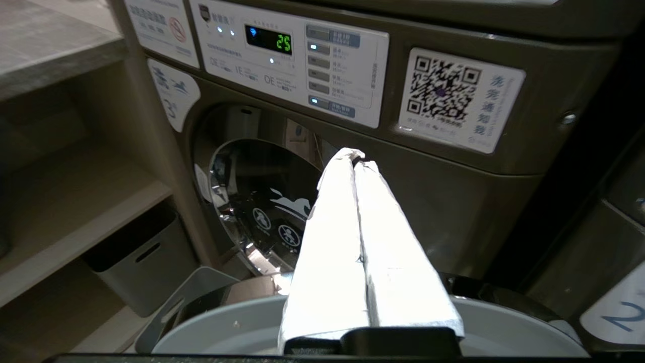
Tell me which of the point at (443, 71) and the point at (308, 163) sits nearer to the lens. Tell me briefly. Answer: Looks like the point at (443, 71).
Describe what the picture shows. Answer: A gripper with two white-covered fingers points over a pale, rounded container towards a front-loading laundry machine with a control panel and a QR code sticker, beside shelves holding a bin.
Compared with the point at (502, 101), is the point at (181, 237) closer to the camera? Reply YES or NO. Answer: NO.
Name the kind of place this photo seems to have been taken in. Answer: It looks like a laundry room with coin- or app-operated style machines and wooden shelving.
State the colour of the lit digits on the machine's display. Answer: The lit digits are green.
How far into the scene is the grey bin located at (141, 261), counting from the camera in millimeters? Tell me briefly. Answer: 935 millimetres.
